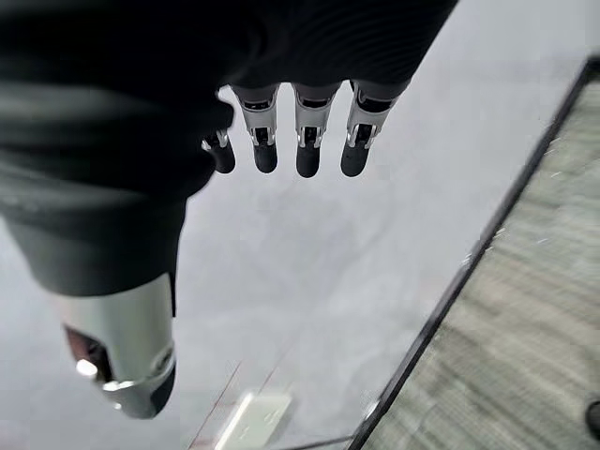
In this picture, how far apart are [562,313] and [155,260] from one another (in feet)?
2.305

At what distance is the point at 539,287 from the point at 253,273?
571 mm

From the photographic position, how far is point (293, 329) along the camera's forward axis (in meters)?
0.392

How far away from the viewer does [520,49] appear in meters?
0.394

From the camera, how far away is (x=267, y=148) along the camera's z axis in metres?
0.165

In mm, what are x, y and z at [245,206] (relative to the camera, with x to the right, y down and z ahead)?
(-37, -31, 279)

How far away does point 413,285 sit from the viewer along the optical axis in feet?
1.675

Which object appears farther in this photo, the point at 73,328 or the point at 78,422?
the point at 78,422

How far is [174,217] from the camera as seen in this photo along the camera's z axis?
6.8 cm

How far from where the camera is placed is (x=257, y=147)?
0.167 metres

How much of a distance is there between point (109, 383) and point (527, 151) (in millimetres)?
672

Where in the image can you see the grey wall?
[310, 253]

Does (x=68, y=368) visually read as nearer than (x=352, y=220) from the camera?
Yes

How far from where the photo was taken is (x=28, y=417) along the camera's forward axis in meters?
0.256

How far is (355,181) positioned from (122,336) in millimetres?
312

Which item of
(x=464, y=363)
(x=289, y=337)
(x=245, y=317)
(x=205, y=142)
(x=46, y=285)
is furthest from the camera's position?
(x=464, y=363)

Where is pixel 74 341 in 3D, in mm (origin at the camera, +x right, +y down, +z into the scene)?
(-48, 23, 68)

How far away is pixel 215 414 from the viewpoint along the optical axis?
37.8cm
